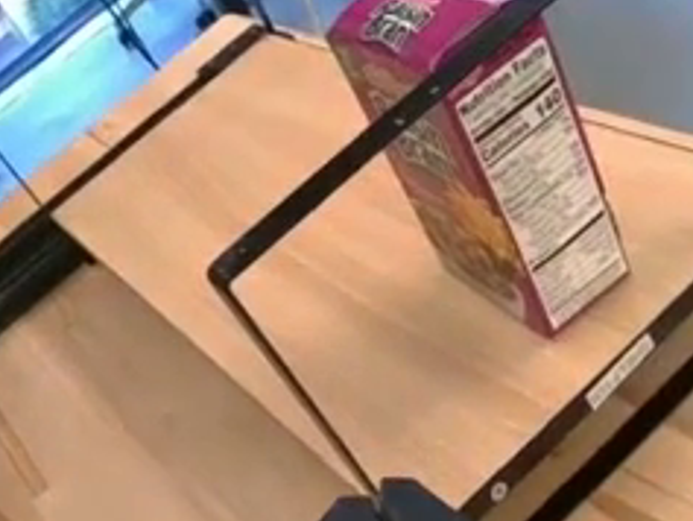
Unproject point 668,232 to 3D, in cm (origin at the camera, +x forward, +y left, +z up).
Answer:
(37.4, -12.2, 1.0)

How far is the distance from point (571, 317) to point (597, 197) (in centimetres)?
4.7

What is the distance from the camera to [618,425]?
375 millimetres

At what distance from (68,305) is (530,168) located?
39.7 centimetres

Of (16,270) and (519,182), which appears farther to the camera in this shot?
(16,270)

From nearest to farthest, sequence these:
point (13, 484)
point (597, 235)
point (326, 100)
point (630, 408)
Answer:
point (597, 235)
point (630, 408)
point (13, 484)
point (326, 100)

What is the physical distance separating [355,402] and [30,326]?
1.079 feet

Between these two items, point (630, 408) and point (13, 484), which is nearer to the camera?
point (630, 408)

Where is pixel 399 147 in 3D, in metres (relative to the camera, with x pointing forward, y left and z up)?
(0.355, -0.019, 0.040)

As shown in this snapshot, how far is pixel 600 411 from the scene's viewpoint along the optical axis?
1.256ft

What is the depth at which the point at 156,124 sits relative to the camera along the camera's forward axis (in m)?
0.708

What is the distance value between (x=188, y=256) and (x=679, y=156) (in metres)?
0.252

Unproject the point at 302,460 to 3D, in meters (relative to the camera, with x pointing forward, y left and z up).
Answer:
(0.432, 0.021, -0.093)

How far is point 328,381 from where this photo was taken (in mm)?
396

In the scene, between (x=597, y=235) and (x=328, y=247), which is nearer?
(x=597, y=235)

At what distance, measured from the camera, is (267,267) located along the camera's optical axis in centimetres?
47.5

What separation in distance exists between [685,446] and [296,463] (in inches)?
6.68

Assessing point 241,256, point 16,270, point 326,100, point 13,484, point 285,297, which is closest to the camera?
point 241,256

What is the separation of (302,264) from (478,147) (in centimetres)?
17.4

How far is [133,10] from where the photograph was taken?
11.175 ft

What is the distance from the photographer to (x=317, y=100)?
576 mm

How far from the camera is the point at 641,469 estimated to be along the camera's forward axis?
357 mm

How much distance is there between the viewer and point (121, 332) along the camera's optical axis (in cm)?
57.5
